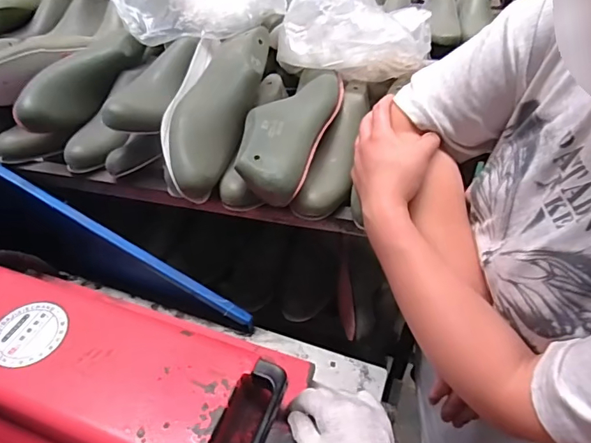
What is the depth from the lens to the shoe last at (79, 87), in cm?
74.6
